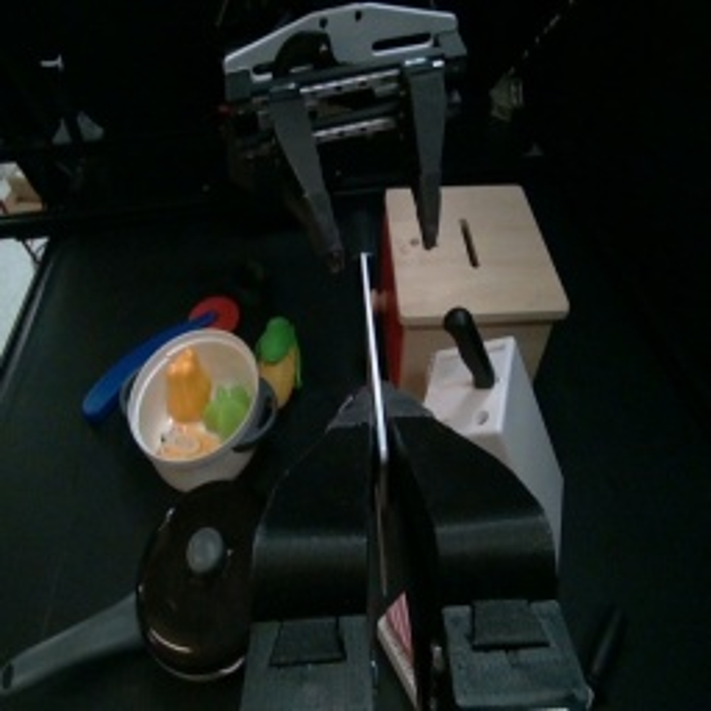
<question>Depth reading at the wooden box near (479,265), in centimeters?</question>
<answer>~43.8 cm</answer>
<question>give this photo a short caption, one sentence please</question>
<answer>a robot gripper's view of a dark tabletop with toy kitchen items, a pan with a lid and a wooden box.</answer>
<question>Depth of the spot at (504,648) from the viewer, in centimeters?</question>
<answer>~6.9 cm</answer>
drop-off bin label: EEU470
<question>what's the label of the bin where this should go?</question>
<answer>EEU470</answer>
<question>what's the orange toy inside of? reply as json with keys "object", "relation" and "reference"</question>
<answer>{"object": "orange toy", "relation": "in", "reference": "white pot"}</answer>
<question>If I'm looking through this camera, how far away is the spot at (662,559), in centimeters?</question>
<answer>~39.9 cm</answer>
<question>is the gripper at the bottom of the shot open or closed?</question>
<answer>nearly closed, around something thin</answer>
